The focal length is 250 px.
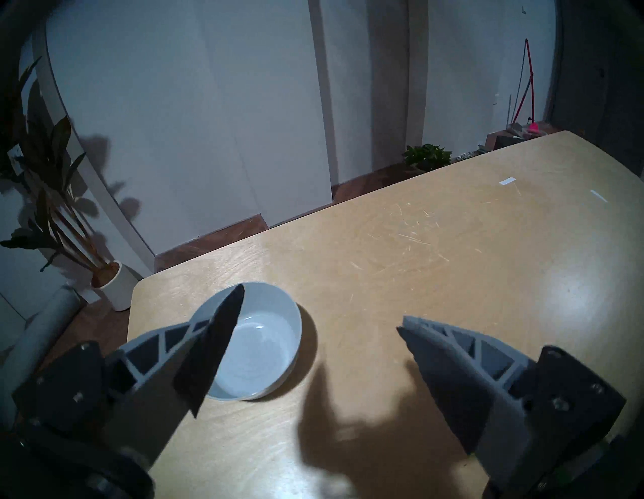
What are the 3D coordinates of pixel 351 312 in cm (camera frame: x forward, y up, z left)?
(27.6, -7.1, -3.7)

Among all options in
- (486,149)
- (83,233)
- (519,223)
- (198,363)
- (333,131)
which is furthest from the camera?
(486,149)

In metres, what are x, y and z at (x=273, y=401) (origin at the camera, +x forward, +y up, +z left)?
(0.219, -0.143, 0.042)

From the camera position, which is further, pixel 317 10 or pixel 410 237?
pixel 317 10

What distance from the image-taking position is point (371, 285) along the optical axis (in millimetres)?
299

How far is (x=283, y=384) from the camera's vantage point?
0.754 feet

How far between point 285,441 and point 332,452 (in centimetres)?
4.2

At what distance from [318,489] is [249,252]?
0.973 ft

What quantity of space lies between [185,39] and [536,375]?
62.19 inches

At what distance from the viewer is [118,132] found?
3.588 ft

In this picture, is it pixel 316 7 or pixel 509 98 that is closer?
pixel 316 7

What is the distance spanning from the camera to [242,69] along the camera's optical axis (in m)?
1.046

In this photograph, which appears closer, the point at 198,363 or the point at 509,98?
the point at 198,363

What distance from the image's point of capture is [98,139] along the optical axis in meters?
1.060

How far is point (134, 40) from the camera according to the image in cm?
87.2

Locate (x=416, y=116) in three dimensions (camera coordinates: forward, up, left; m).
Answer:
(1.699, 0.979, -0.717)

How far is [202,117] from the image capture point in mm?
1251

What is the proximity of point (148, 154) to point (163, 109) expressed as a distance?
0.849 feet

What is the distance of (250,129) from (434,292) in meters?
1.273

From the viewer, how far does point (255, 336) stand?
0.268 metres

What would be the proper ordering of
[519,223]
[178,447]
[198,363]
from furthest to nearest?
[519,223]
[178,447]
[198,363]

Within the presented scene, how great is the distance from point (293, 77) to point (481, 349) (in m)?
1.431

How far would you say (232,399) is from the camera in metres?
0.192
